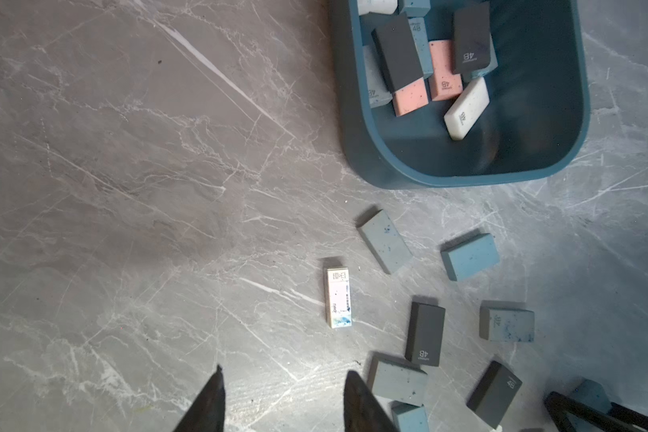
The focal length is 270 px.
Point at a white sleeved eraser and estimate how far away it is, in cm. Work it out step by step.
Pixel: (337, 297)
Edge pixels: (335, 267), (339, 327)
Span in the image = sqrt((339 - 335)^2 + (327 - 267)^2) = 60 px
True span: about 4.3 cm
Distance = focal length * true span / span in the image = 270 * 4.3 / 60 = 19.4 cm
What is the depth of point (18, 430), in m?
0.181
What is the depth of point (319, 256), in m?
0.217
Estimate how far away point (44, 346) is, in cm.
18.6
